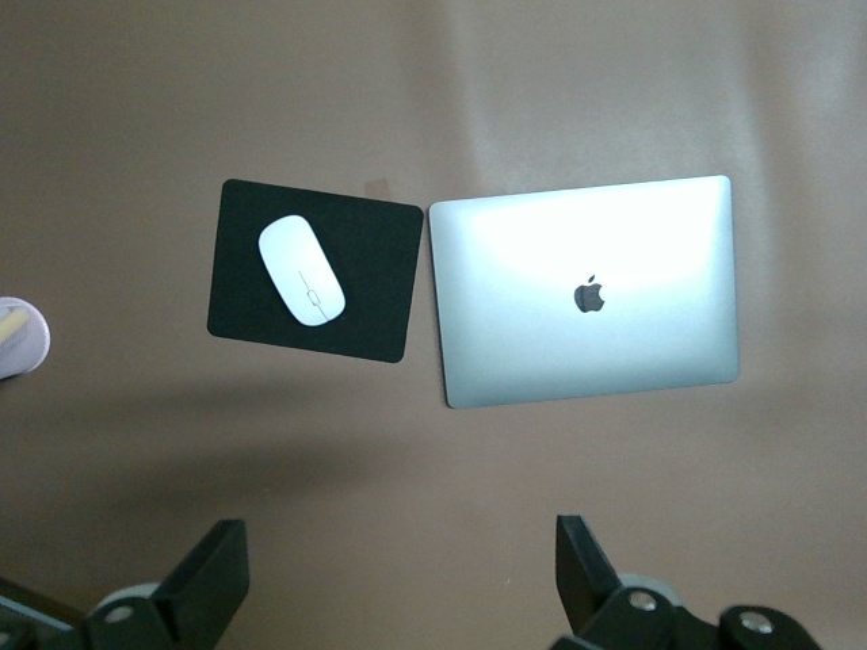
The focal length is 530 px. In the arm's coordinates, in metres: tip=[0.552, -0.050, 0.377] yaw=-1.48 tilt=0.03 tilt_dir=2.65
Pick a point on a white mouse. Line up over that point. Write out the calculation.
White mouse: pixel (295, 263)
Going straight down, the gripper lands at: (434, 349)
Error right in the picture ≈ -0.132 m
Error up in the picture ≈ 0.090 m
Picture right, in the arm's axes = (cos(yaw), sin(yaw)) = (cos(-1.48), sin(-1.48)) = (0.091, -0.996)
Picture up, in the arm's axes = (-sin(yaw), cos(yaw)) = (0.996, 0.091)
Move = error right × picture right + error up × picture up = -0.132 × (0.091, -0.996) + 0.090 × (0.996, 0.091) = (0.078, 0.140) m
Target = tip + move = (0.552, -0.050) + (0.078, 0.140) = (0.630, 0.090) m
Length of the move = √(0.078² + 0.140²) = 0.160 m
Already lined up (within 0.02 m)? 0.160 ≥ 0.02, so no
